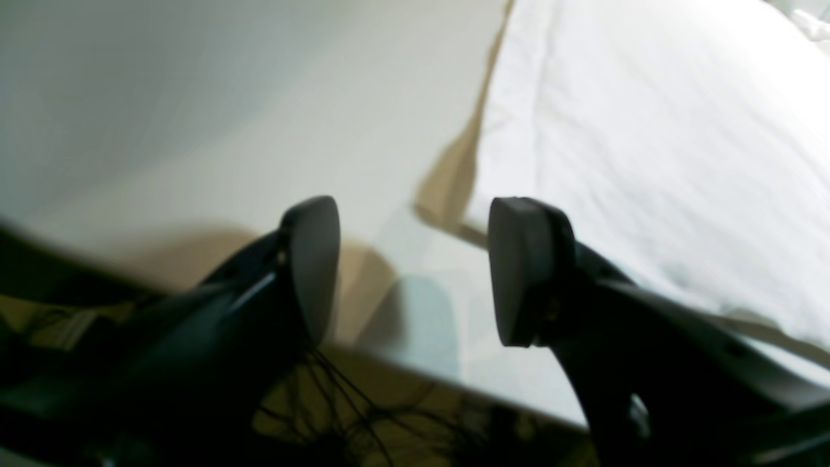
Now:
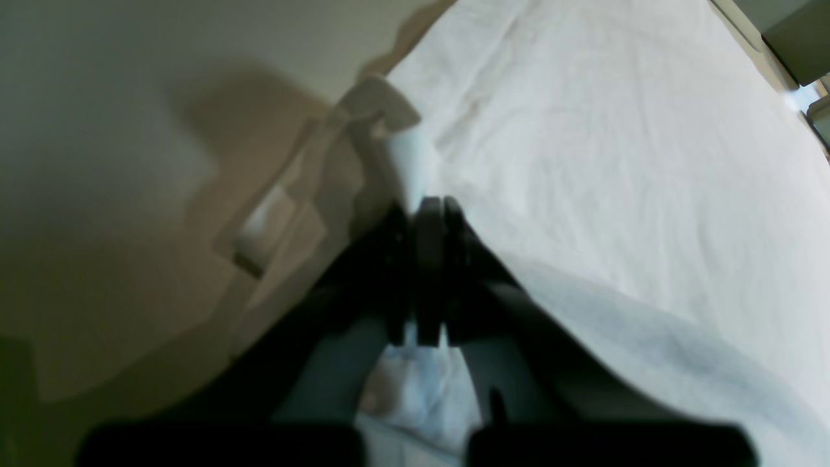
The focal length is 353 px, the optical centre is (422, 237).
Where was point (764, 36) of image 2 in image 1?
out of view
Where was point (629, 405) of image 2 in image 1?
on the gripper
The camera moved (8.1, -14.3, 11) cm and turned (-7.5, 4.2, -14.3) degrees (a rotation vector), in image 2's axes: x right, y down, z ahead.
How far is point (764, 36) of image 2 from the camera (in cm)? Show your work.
Match in image 1: out of view, so can't triangulate
Estimated depth ≈ 35.4 cm
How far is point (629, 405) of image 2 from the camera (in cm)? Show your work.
Match in image 1: it moves with the camera, so can't triangulate
Estimated depth ≈ 5.2 cm
